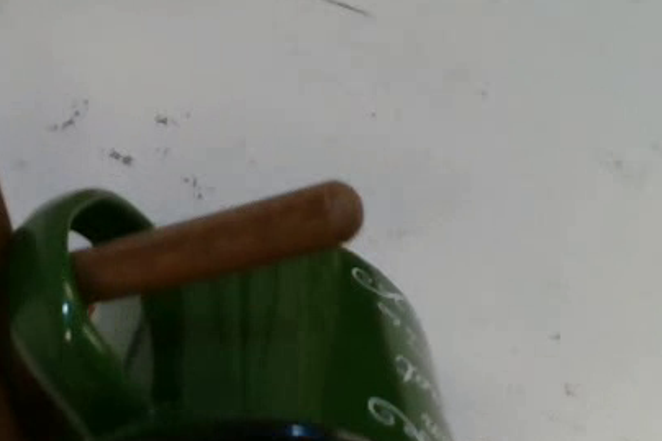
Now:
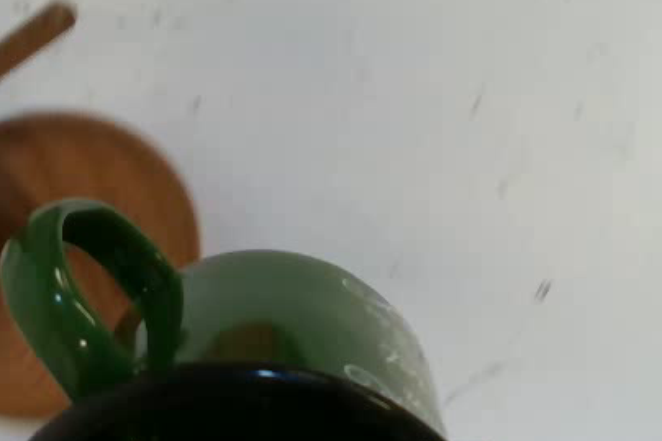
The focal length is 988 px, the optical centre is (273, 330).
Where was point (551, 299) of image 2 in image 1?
out of view
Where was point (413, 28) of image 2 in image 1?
[643, 362]
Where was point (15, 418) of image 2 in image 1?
out of view
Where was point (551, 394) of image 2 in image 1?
out of view
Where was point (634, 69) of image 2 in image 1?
out of view
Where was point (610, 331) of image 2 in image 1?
out of view
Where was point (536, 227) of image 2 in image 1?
out of view
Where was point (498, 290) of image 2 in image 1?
out of view
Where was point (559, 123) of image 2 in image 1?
out of view
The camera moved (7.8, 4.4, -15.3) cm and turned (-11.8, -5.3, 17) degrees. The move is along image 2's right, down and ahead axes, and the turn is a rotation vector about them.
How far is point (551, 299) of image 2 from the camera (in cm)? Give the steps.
In image 1: out of view, so can't triangulate
Depth by eye ≈ 41.7 cm
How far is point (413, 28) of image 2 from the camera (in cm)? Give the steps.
In image 1: (643, 362)
Lens distortion: small
Corrected for the turn = (643, 362) rotated by (11.8, 5.3, -17) degrees = (723, 24)
Parallax in x = 723 - 413 = 310 px
Pixels from centre = 723 - 273 = 450 px
Depth = (focal length * move right - pixels from centre * move ahead) / parallax = (988 * 7.8 - 450 * (-15.3)) / 310 = (7706.4 - (-6885)) / 310 = 14591.4 / 310 = 47.1 cm
